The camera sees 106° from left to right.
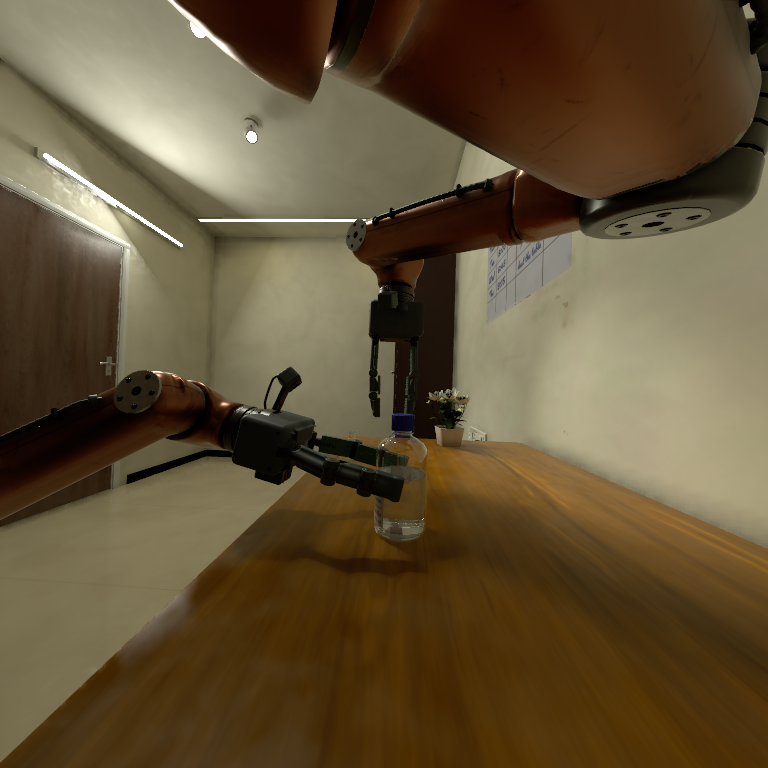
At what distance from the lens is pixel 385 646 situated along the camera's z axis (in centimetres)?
19.1

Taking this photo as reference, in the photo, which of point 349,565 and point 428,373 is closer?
point 349,565

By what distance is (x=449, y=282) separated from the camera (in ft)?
7.42

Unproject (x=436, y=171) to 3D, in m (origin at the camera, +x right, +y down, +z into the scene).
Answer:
(0.433, -1.754, 2.365)

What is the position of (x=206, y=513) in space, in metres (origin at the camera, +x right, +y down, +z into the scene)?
(-1.219, 0.889, 1.968)

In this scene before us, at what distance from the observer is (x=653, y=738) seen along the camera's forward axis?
144 millimetres

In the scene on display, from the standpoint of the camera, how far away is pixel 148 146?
7.236ft

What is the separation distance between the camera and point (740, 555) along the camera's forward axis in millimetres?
316

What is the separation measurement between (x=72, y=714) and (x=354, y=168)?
2.95 m

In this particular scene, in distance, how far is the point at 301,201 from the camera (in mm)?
2806

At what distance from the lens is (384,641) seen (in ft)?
0.64

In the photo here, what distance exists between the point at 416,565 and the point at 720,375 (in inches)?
19.07

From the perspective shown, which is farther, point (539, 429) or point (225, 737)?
point (539, 429)

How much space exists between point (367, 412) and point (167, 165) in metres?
2.88

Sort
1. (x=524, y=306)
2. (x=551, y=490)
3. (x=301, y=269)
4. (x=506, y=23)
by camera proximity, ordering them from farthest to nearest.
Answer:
1. (x=301, y=269)
2. (x=524, y=306)
3. (x=551, y=490)
4. (x=506, y=23)

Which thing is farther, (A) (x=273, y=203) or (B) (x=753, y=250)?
(A) (x=273, y=203)

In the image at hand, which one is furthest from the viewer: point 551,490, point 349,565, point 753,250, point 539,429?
point 539,429

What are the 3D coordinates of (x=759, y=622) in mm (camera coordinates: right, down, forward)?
(290, 184, 222)

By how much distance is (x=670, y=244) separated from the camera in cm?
47.4

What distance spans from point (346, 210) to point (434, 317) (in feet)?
5.30

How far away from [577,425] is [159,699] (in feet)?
2.66

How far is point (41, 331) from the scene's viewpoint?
1855mm

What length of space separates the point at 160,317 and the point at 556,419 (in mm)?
3376
